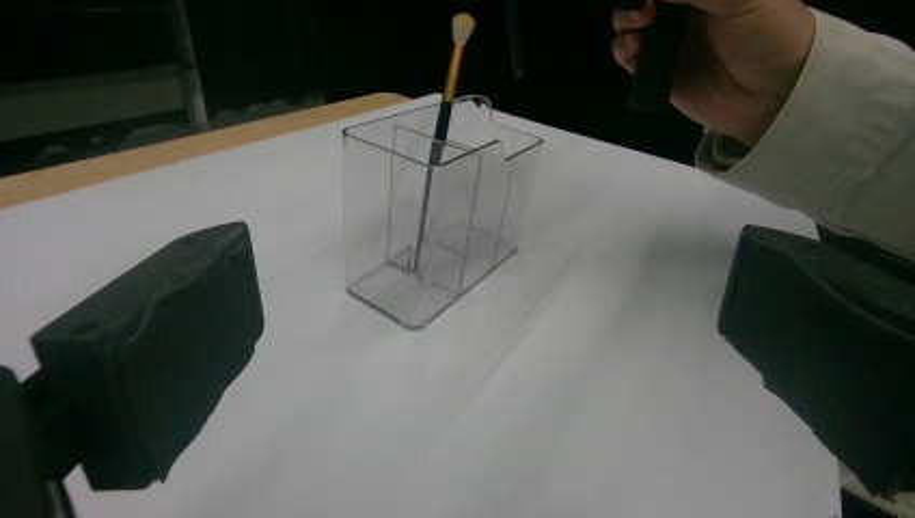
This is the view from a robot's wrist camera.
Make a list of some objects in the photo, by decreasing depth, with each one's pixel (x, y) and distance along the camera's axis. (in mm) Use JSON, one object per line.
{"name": "makeup brush", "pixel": [462, 26], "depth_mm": 286}
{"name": "clear plastic organizer", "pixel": [428, 219], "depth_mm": 232}

